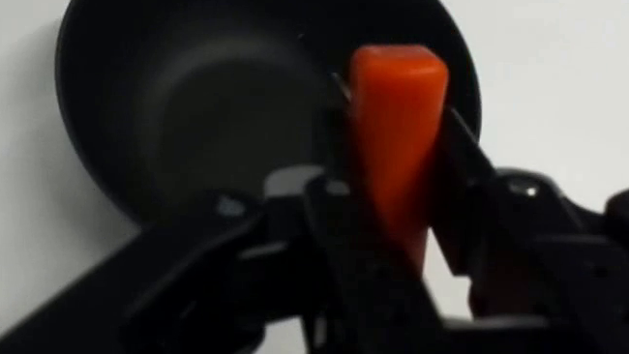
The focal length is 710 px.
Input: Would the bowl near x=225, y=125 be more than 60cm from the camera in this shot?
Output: no
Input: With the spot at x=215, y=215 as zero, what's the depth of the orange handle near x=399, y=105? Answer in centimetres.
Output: 2.7
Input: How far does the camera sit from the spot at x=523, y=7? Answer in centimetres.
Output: 46.4
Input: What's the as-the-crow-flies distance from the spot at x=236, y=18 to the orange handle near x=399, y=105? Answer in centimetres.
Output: 23.3
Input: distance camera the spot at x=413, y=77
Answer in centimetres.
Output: 14.3
